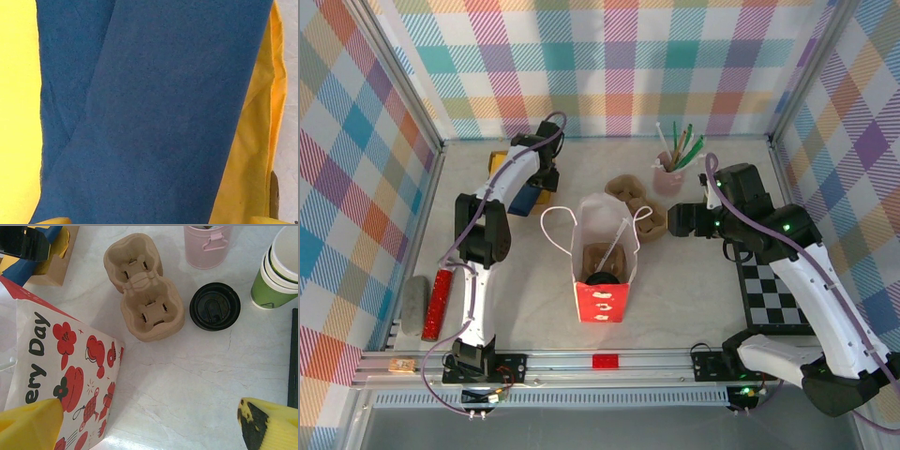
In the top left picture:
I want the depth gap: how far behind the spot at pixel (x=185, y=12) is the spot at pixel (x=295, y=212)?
1.1 inches.
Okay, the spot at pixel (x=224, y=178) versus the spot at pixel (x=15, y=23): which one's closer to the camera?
The spot at pixel (x=224, y=178).
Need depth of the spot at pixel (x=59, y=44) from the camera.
5.8 inches.
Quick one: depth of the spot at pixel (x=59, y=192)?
5.6 inches.
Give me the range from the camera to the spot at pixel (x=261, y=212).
4.6 inches.
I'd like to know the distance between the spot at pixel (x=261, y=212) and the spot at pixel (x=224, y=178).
0.9 inches.
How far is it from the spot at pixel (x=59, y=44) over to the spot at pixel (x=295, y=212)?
6.5 inches.
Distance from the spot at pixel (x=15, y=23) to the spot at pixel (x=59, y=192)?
3.9 inches.
